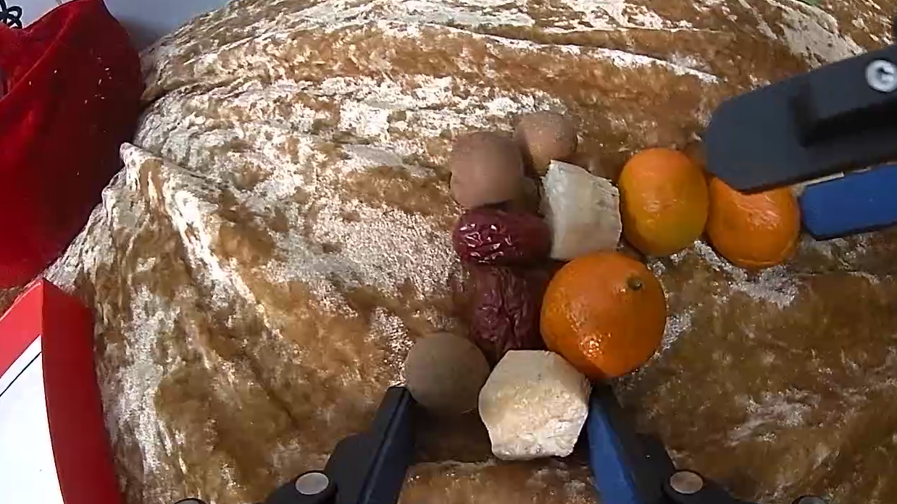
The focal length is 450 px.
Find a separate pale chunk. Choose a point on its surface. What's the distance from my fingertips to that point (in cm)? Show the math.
Where the fingertips would meet: at (502, 399), depth ~ 13.1 cm
Separate pale chunk: at (534, 400), depth ~ 10.3 cm
Ahead = object depth - fingertip depth = 10.3 - 13.1 = -2.8 cm
Right of the fingertips ~ 0.8 cm
Down from the fingertips ~ -0.7 cm
Distance = sqrt(ahead**2 + right**2 + down**2) = sqrt((-2.8)**2 + 0.8**2 + (-0.7)**2) = 3.0 cm
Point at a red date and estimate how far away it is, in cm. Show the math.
Location: (485, 236)
Edges: (452, 236), (550, 236)
Size in pixels = 550 - 452 = 98 px
Real size ~ 2.6 cm
Distance = focal length * real size / size in pixels = 450 * 2.6 / 98 = 11.9 cm
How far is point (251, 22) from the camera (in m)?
0.189
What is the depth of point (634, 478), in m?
0.079
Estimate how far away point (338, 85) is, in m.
0.157
